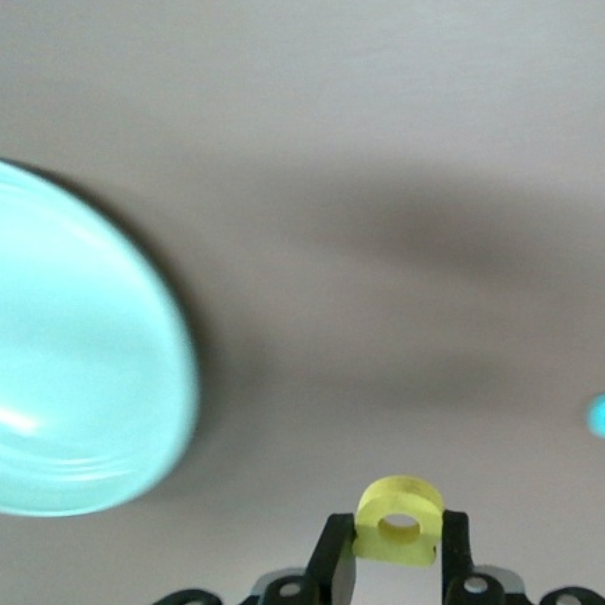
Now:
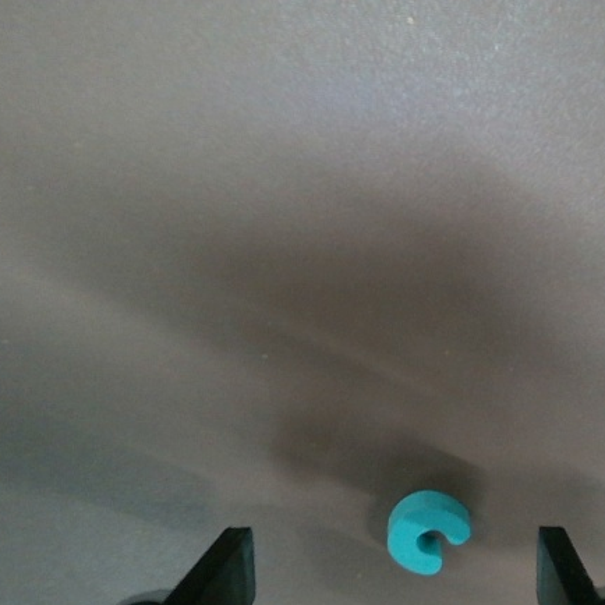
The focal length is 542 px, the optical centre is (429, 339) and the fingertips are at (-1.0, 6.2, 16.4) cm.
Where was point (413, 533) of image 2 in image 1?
[604, 415]
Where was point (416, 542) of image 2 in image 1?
out of view
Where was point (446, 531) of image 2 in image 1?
out of view
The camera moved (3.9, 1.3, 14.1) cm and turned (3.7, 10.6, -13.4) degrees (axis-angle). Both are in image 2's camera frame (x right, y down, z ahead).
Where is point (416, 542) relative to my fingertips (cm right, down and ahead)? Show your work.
Same point in image 1: out of view, so can't triangulate
Depth by eye: about 15.9 cm
Right of the camera = (x - centre x) * depth / focal length = (416 - 429) * 15.9 / 542 = -0.4 cm
Down from the camera = (y - centre y) * depth / focal length = (542 - 339) * 15.9 / 542 = 6.0 cm
Offset = (right, down, depth) - fingertips = (-0.4, 6.0, 15.9) - (-1.0, 6.2, 16.4) = (0.6, -0.2, -0.5) cm
If I closed now, would that point be between the fingertips? yes
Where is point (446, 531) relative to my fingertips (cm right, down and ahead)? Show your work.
Same point in image 1: out of view, so can't triangulate
Depth by eye: about 15.9 cm
Right of the camera = (x - centre x) * depth / focal length = (446 - 429) * 15.9 / 542 = 0.5 cm
Down from the camera = (y - centre y) * depth / focal length = (531 - 339) * 15.9 / 542 = 5.6 cm
Offset = (right, down, depth) - fingertips = (0.5, 5.6, 15.9) - (-1.0, 6.2, 16.4) = (1.5, -0.6, -0.5) cm
If I closed now, would that point be between the fingertips? yes
